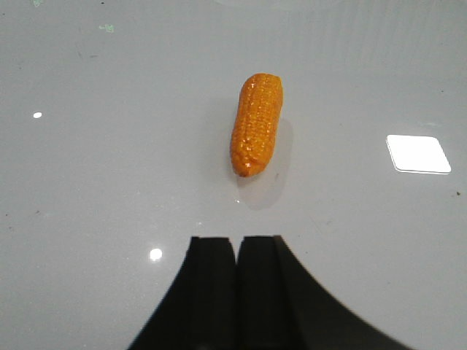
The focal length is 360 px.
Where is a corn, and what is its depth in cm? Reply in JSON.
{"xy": [257, 123], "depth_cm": 31.2}
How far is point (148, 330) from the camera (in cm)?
7.3
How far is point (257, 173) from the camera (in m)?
0.321
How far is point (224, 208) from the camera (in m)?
0.291
